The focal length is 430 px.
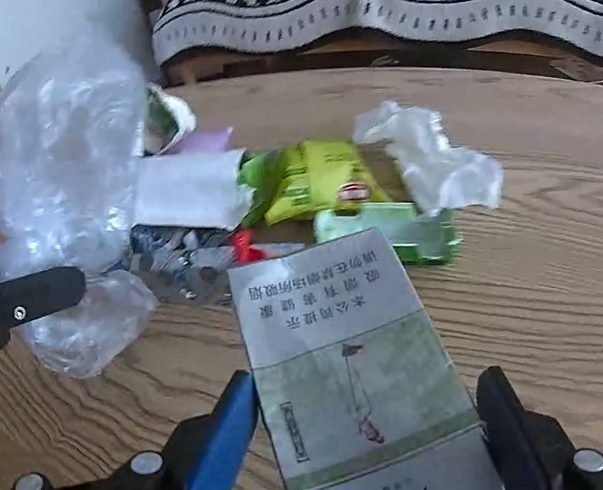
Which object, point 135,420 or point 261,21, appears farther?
point 261,21

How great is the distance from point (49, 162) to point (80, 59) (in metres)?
0.045

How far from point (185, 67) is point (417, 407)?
4.276 ft

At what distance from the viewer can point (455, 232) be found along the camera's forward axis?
0.227 metres

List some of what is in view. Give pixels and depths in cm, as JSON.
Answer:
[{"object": "flat grey-green printed carton", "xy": [359, 394], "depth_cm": 11.1}]

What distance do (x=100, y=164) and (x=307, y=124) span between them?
0.835ft

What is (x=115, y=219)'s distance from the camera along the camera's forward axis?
17.1 centimetres

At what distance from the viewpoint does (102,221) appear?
169 mm

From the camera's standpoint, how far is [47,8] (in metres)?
1.127

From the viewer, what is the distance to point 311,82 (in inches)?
18.00

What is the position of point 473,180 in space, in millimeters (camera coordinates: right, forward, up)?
(105, 250, 41)

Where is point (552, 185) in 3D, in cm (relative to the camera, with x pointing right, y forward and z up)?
(17.5, 26.5, 4.5)

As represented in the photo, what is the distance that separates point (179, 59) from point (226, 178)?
3.488 feet

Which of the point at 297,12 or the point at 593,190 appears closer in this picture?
the point at 593,190

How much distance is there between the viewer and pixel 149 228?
27.1cm

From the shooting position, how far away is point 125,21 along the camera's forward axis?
4.900 feet

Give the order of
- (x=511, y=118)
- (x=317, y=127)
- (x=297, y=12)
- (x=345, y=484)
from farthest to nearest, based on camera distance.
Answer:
(x=297, y=12) → (x=317, y=127) → (x=511, y=118) → (x=345, y=484)

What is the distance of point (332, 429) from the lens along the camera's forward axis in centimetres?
10.7
